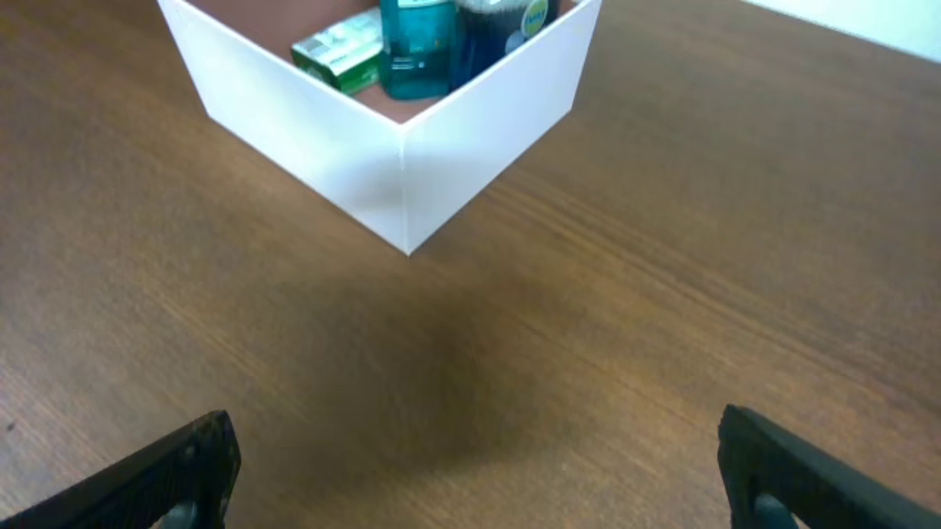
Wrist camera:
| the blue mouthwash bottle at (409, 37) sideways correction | left: 4.1 cm |
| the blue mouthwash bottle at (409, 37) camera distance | 32.6 cm |
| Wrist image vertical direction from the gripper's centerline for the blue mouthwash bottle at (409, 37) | up |
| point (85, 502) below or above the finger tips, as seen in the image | below |
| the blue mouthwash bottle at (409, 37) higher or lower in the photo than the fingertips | higher |
